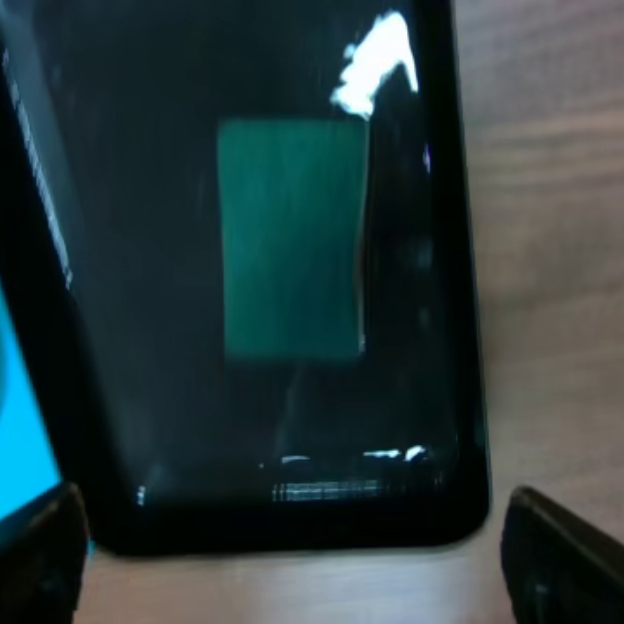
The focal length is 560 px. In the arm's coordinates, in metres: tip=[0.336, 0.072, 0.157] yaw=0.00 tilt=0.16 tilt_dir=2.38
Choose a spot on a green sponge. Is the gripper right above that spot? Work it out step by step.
Green sponge: pixel (293, 163)
Spot straight below the gripper: (333, 292)
Error right in the image ≈ -0.016 m
Error up in the image ≈ 0.049 m
Image right, in the arm's axes = (cos(yaw), sin(yaw)) = (cos(0.00), sin(0.00)) = (1.000, 0.000)
Image up, in the arm's axes = (-sin(yaw), cos(yaw)) = (0.000, 1.000)
Move = error right × image right + error up × image up = -0.016 × (1.000, 0.000) + 0.049 × (0.000, 1.000) = (-0.016, 0.049) m
Goal = tip + move = (0.336, 0.072) + (-0.016, 0.049) = (0.320, 0.121) m
Length of the move = √((-0.016)² + 0.049²) = 0.052 m
Lined up (within 0.02 m)? 0.052 ≥ 0.02, so no
